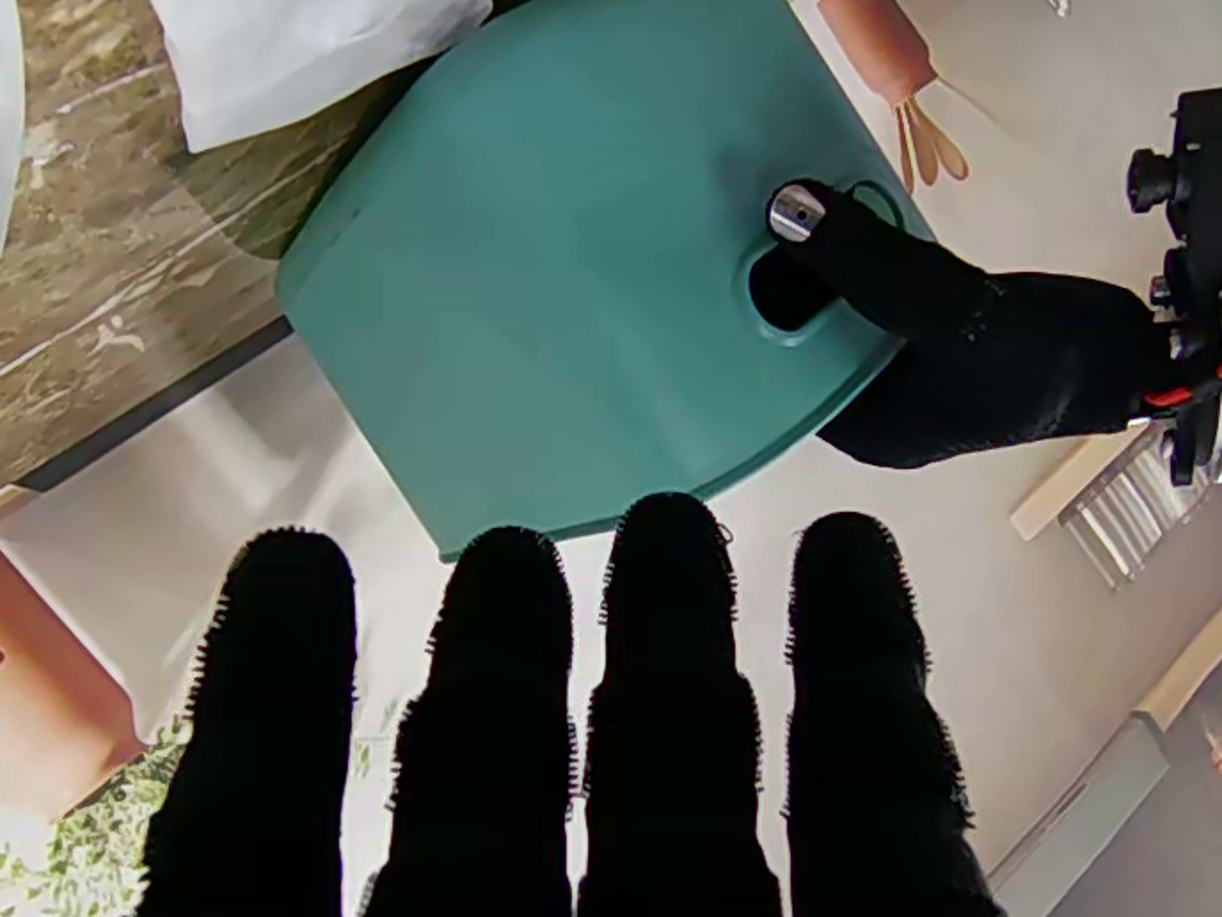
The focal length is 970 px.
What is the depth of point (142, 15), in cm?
18.2
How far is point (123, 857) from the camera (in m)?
0.55
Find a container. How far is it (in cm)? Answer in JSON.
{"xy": [565, 247], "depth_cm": 28.9}
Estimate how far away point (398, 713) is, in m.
0.61
